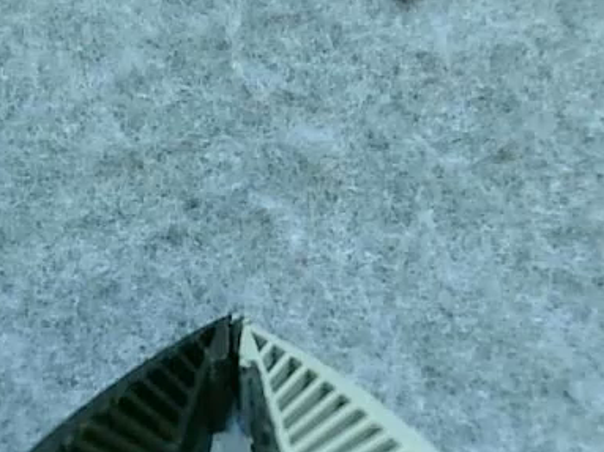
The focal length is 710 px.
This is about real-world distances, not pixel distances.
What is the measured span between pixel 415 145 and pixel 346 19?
28 mm

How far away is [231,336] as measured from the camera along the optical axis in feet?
0.419

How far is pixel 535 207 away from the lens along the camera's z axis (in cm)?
13.5

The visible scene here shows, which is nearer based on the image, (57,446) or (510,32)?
(57,446)

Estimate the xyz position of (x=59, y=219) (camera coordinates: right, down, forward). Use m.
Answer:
(-0.048, -0.001, 0.138)

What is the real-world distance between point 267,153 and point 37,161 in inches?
1.80

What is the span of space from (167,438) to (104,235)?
0.053 metres

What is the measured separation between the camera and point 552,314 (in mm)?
133

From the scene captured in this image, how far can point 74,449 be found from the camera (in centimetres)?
9.1

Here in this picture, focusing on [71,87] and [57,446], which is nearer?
[57,446]

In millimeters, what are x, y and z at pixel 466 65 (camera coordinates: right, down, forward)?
(31, -31, 138)

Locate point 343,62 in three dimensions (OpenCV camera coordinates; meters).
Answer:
(0.008, -0.032, 0.139)

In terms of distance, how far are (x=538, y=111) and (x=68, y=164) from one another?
0.091 metres

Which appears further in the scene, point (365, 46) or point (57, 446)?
point (365, 46)

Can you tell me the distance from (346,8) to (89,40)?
2.01 inches

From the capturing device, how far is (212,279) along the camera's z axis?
13.6cm

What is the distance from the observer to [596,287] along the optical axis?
134mm

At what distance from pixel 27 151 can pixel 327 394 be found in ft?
0.257

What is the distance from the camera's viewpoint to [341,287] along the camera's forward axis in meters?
0.135

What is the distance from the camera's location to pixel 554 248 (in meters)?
0.134

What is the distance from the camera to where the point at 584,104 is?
13.7 centimetres
